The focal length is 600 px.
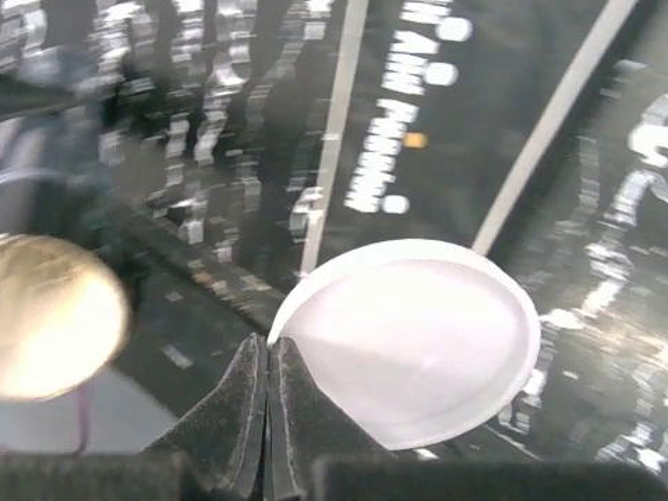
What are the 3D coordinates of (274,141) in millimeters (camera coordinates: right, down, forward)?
(-44, -77, 433)

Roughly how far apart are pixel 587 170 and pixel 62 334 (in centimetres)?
26.4

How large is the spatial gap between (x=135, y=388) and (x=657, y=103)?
0.457m

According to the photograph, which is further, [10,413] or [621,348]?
[10,413]

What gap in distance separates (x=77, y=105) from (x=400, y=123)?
7.41 inches

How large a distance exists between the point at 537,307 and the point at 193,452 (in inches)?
11.62

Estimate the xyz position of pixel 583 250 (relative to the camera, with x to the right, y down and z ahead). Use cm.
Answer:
(12.9, 0.0, 32.6)

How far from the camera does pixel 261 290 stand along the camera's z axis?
465 millimetres

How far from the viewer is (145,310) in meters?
0.527

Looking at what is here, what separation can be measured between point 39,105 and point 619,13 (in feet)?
0.970

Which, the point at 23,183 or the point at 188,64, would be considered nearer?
the point at 23,183

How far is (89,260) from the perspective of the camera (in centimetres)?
19.5

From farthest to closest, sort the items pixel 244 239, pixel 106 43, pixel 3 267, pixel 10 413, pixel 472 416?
pixel 10 413 > pixel 106 43 > pixel 244 239 > pixel 3 267 > pixel 472 416

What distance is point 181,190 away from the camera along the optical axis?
19.23 inches

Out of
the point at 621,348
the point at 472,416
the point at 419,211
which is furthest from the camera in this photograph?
the point at 419,211

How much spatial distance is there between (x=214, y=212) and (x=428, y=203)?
188mm

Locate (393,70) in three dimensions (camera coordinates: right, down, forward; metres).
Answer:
(0.034, -0.106, 0.363)

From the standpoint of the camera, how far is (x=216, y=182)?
0.467 meters

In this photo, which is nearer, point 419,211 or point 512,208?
point 512,208

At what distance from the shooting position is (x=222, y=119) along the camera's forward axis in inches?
18.03

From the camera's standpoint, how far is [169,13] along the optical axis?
48.1 centimetres

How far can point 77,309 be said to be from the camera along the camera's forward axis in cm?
20.2

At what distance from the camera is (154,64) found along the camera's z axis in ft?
1.624
